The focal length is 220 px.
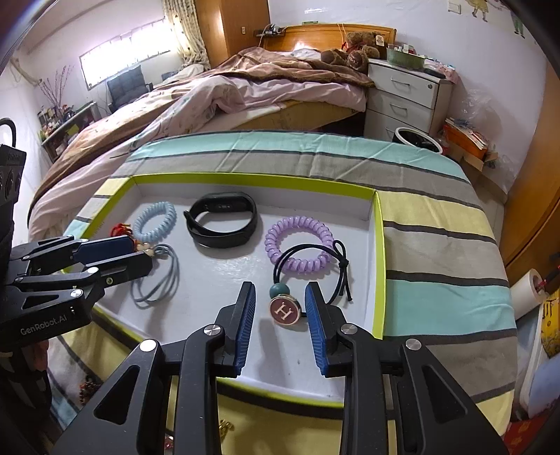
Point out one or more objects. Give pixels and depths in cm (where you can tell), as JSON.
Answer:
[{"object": "purple coil tie", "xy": [297, 222]}, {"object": "black wristband", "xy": [224, 206], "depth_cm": 19.4}]

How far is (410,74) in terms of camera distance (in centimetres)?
65.5

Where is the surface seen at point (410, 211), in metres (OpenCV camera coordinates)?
(0.130, -0.023, 0.183)

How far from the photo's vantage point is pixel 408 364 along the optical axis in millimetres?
54

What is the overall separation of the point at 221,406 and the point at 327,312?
9.3 cm

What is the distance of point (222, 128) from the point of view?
0.683 m

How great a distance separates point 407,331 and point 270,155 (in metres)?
0.243

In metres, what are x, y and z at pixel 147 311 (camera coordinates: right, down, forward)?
(-0.104, 0.061, 0.141)

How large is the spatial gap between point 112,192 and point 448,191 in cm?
47.6

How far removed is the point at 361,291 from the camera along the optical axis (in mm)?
140

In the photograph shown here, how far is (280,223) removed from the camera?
177 mm

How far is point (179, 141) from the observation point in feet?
1.081

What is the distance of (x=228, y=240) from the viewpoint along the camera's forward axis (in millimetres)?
168

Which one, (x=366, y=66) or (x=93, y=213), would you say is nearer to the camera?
(x=93, y=213)

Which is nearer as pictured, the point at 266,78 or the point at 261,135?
the point at 261,135

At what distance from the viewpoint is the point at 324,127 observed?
109.5 cm

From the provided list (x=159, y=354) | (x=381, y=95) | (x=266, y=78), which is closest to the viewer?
(x=159, y=354)

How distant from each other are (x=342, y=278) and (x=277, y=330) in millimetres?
57
